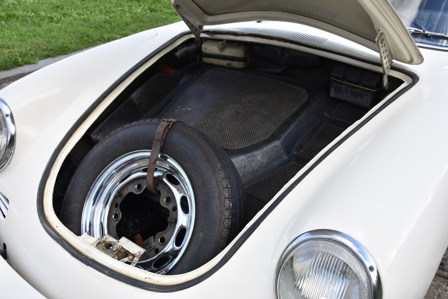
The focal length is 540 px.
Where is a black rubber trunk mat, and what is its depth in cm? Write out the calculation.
Position in the image: (236, 106)
Opposite edges: (161, 116), (305, 100)
Size in the image = √((305 − 161)² + (116 − 100)²) = 145 px
Actual size ≈ 52.5 cm
Distance from the camera = focal length × actual size / size in the image = 540 × 52.5 / 145 = 195.5 cm
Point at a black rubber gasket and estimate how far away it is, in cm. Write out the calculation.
Position in the image: (237, 243)
Opposite edges: (45, 229), (415, 83)
Size in the image = √((415 − 45)² + (229 − 83)²) = 398 px
Actual size ≈ 99.3 cm
Distance from the camera = focal length × actual size / size in the image = 540 × 99.3 / 398 = 134.7 cm
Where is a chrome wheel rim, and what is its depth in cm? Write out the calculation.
Position in the image: (143, 208)
Opposite edges: (101, 173), (186, 245)
Size in the image = √((186 − 101)² + (245 − 173)²) = 111 px
Actual size ≈ 32.3 cm
Distance from the camera = focal length × actual size / size in the image = 540 × 32.3 / 111 = 157.1 cm
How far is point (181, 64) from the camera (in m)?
2.079
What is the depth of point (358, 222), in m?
1.191
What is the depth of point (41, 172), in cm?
155.5
